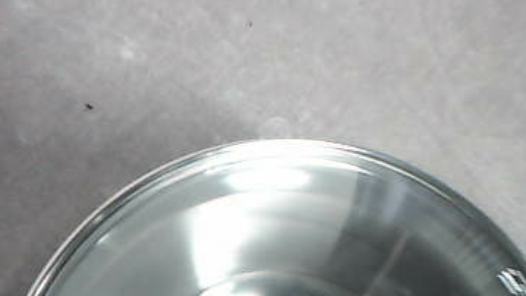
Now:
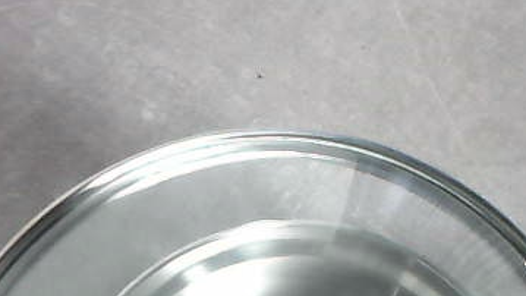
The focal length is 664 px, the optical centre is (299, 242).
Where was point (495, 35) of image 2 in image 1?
[498, 4]
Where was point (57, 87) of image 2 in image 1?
[29, 15]
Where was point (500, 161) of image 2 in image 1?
[498, 133]
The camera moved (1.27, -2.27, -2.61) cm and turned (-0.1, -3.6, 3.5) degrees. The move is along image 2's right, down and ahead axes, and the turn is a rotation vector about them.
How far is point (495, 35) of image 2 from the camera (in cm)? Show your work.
Same point in image 1: (498, 4)
Lens distortion: small
Without the rotation = (498, 4) rotated by (0.1, 3.6, -3.5) degrees = (529, -15)
Shift in y = -15 - 35 = -50 px
Pixels from centre = -15 - 242 = -257 px
Depth = (focal length · move down - pixels from centre · move ahead) / shift = (664 · (-2.27) - (-257) · (-2.61)) / (-50) = (-1507.28 - 670.77) / (-50) = -2178.05 / (-50) = 43.6 cm
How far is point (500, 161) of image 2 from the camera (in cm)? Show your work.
Same point in image 1: (498, 133)
Lens distortion: small
Without the rotation = (498, 133) rotated by (0.1, 3.6, -3.5) degrees = (537, 116)
Shift in y = 116 - 161 = -45 px
Pixels from centre = 116 - 242 = -126 px
Depth = (focal length · move down - pixels from centre · move ahead) / shift = (664 · (-2.27) - (-126) · (-2.61)) / (-45) = (-1507.28 - 328.86) / (-45) = -1836.14 / (-45) = 40.8 cm
